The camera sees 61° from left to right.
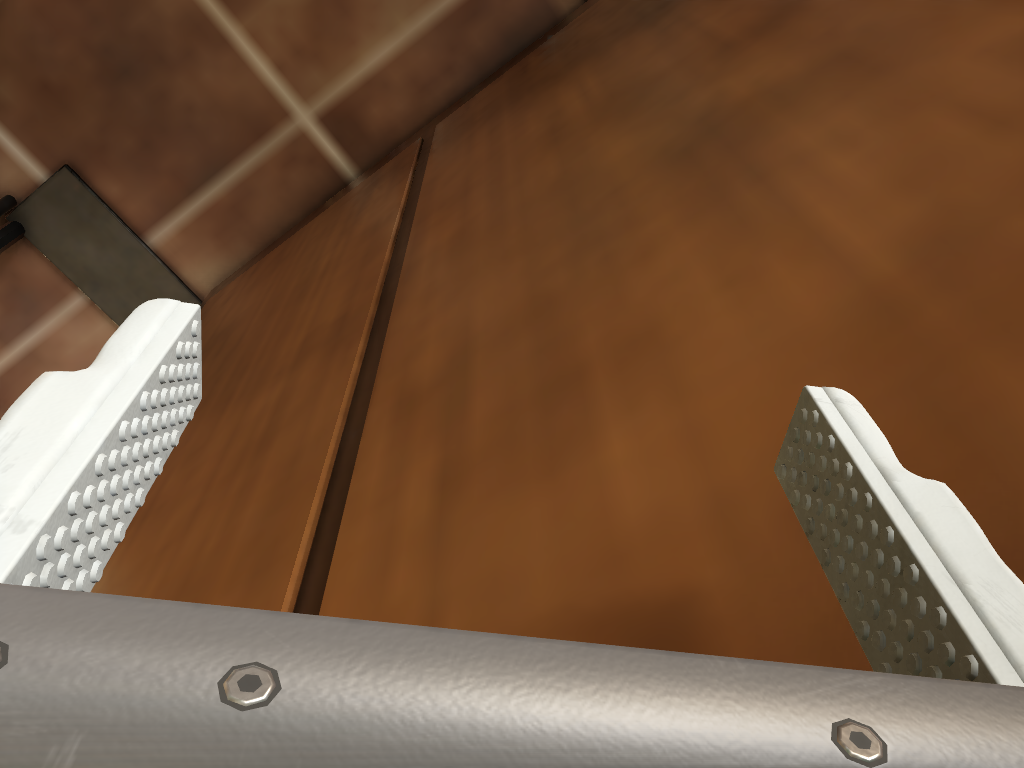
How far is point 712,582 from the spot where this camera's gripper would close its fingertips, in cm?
8.1

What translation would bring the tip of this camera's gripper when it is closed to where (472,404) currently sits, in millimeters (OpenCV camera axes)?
(-15, 7, 207)

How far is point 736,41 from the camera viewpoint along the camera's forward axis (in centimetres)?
52.6

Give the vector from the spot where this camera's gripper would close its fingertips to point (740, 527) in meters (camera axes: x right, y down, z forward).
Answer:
(0.058, 0.034, 0.053)

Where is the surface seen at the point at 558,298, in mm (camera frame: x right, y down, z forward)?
(21, -39, 400)

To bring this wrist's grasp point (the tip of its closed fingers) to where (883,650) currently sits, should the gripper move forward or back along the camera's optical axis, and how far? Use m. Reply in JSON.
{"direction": "back", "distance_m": 0.038}

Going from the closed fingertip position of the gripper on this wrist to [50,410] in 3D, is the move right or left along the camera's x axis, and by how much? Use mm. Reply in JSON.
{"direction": "left", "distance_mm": 61}

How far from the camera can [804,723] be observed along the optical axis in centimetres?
7.4

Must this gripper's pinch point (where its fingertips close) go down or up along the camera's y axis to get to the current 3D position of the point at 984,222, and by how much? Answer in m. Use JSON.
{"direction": "up", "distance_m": 0.047}

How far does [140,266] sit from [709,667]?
124.6cm

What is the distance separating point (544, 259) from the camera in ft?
1.479

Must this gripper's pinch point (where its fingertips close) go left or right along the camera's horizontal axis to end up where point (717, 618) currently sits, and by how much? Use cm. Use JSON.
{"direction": "right", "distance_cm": 4.9}

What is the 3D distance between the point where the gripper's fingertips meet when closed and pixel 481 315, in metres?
0.285

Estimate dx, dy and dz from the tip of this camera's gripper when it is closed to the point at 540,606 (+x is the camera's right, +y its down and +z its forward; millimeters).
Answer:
(9, 60, 78)

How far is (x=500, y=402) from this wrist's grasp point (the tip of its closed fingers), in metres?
0.192

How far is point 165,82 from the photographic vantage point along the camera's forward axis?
1086mm

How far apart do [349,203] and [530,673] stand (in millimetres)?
958

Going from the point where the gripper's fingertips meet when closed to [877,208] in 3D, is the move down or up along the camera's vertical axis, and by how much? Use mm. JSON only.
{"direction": "up", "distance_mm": 59}

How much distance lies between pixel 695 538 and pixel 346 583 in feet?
0.493

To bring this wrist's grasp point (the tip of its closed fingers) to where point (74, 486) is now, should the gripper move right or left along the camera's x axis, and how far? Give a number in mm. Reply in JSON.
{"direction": "left", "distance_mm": 52}
